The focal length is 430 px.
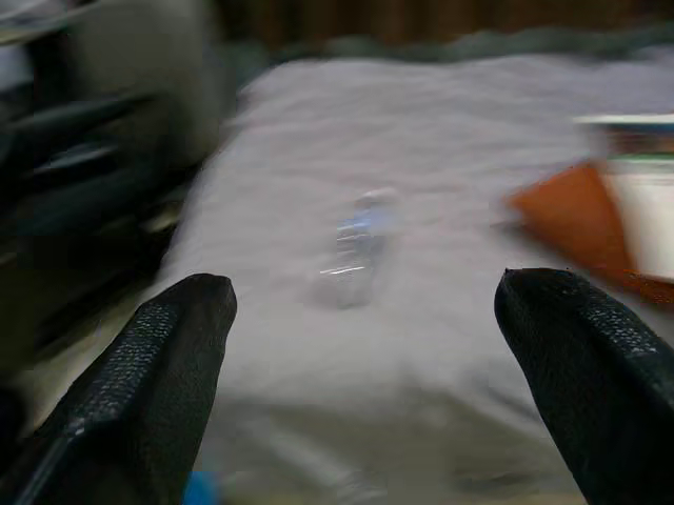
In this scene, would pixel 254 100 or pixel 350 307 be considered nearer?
pixel 350 307

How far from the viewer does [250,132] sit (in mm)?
850

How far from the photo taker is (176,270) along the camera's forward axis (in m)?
0.55

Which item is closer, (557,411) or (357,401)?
(557,411)

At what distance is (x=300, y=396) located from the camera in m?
0.42

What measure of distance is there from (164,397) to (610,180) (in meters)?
0.54

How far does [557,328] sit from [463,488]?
47.4 cm

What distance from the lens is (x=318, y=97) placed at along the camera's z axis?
0.94 meters

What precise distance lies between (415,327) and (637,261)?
0.734 feet

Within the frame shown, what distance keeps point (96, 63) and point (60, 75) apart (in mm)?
131

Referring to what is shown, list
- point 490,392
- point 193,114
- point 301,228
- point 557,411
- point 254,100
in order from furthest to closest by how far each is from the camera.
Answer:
point 254,100 > point 193,114 > point 301,228 > point 490,392 > point 557,411

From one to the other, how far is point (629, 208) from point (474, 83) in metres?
0.66

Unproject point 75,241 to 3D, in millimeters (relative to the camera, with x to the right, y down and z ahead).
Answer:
(-505, -20, 811)

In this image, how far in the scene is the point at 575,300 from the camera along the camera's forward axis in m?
0.08

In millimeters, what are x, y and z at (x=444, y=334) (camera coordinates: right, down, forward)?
(107, 84, 438)

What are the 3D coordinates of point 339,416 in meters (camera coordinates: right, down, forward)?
(-0.001, 0.161, 0.420)

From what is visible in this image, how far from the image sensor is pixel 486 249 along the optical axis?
525mm

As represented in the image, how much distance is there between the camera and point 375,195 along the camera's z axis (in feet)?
1.94

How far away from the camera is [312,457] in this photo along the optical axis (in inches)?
17.41

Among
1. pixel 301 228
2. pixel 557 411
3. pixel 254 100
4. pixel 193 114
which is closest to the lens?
pixel 557 411

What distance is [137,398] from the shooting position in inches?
2.28

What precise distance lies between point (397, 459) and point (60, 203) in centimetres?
75.7

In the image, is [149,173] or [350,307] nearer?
[350,307]
